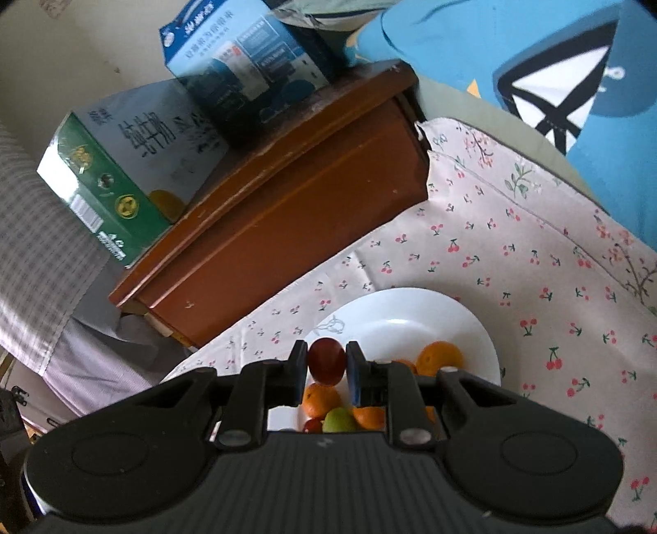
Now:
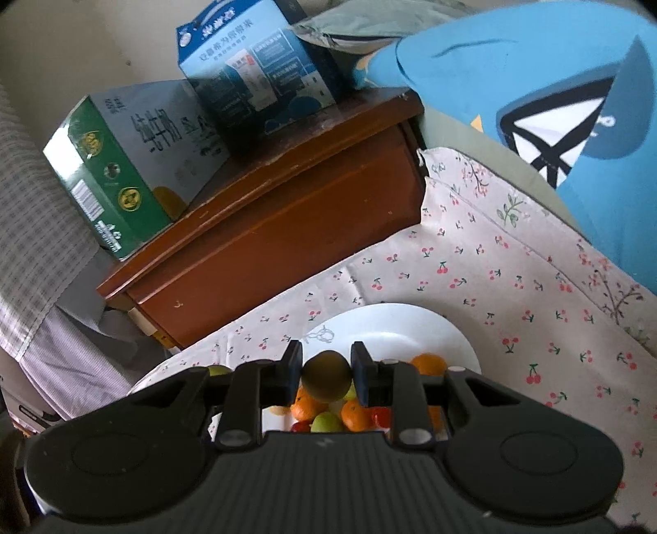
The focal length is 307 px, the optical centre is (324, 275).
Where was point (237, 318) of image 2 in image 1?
[249, 313]
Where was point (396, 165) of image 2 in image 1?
[396, 141]
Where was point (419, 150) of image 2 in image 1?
[417, 123]
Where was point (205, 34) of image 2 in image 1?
[188, 31]
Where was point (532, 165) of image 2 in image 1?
[537, 130]
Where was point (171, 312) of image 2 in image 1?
[183, 313]
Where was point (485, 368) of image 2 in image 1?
[502, 354]
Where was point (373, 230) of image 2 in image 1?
[379, 211]
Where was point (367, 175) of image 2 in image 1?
[366, 155]
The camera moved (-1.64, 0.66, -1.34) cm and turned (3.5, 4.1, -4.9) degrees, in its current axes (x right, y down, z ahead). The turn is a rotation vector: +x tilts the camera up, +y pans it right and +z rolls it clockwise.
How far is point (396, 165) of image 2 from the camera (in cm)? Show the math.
Same point in image 1: (396, 141)
Lens distortion: too large to triangulate
Estimated depth ≈ 34.4 cm
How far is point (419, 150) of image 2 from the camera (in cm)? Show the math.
Same point in image 1: (417, 123)
Lens distortion: too large to triangulate
Estimated depth ≈ 30.2 cm
